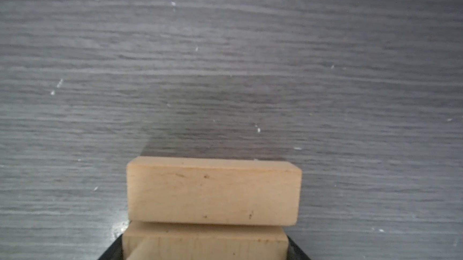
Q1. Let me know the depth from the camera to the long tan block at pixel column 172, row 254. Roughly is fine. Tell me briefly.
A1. Approximately 3in.

